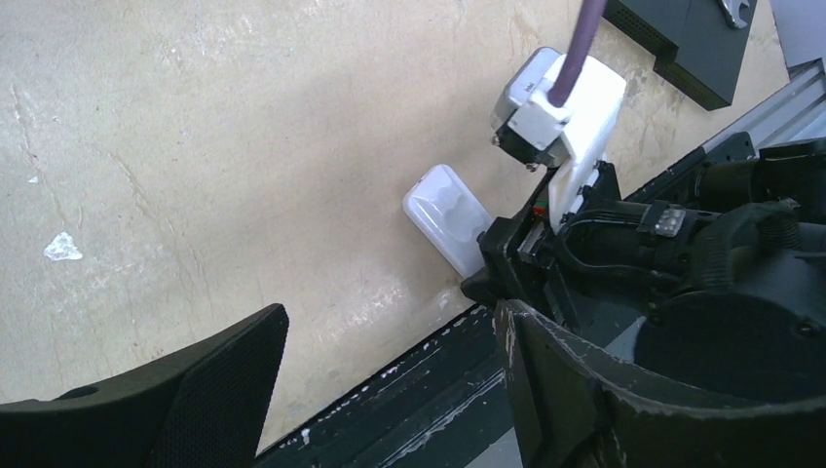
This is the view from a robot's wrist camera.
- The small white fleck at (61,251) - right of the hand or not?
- nope
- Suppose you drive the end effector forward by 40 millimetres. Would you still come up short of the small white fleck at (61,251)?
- yep
